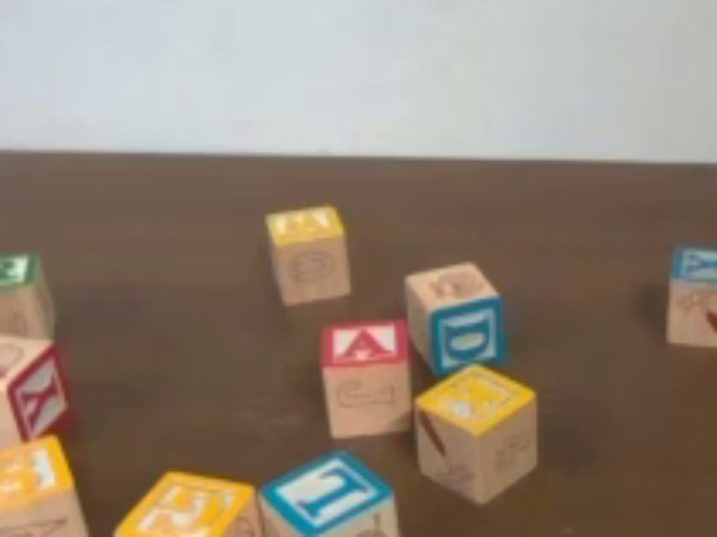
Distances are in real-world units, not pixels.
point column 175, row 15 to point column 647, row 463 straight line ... 39 centimeters
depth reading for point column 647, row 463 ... 38 centimeters
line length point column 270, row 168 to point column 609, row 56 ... 20 centimeters
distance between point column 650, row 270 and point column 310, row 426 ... 18 centimeters
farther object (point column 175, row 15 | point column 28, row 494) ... point column 175, row 15
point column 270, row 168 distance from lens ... 65 centimeters
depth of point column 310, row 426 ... 43 centimeters
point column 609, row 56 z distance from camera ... 60 centimeters
